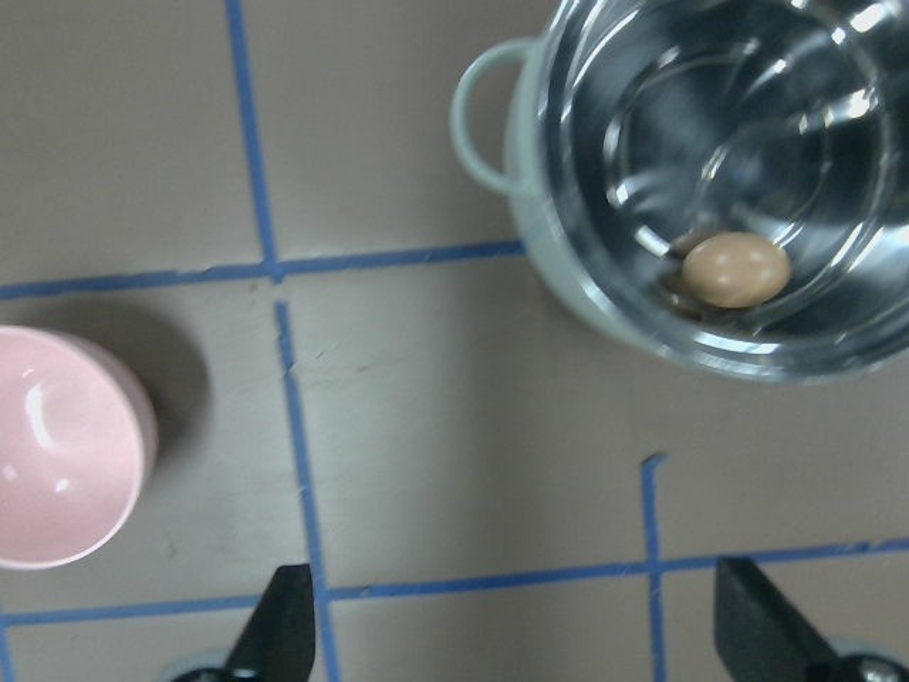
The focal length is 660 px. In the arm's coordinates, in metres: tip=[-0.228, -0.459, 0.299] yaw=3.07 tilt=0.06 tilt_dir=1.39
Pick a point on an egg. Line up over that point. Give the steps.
Egg: pixel (736, 269)
Where the gripper would land: (478, 354)
Offset right in the image ≈ 0.136 m
Offset up in the image ≈ 0.063 m
Image right, in the arm's axes = (cos(yaw), sin(yaw)) = (cos(3.07), sin(3.07)) = (-0.997, 0.072)
Image up, in the arm's axes = (-sin(yaw), cos(yaw)) = (-0.072, -0.997)
Move = offset right × image right + offset up × image up = 0.136 × (-0.997, 0.072) + 0.063 × (-0.072, -0.997) = (-0.140, -0.053) m
New position = tip + move = (-0.228, -0.459) + (-0.140, -0.053) = (-0.368, -0.512) m
Distance to move = √((-0.140)² + (-0.053)²) = 0.150 m
Lined up already (within 0.02 m)? 0.150 ≥ 0.02, so no
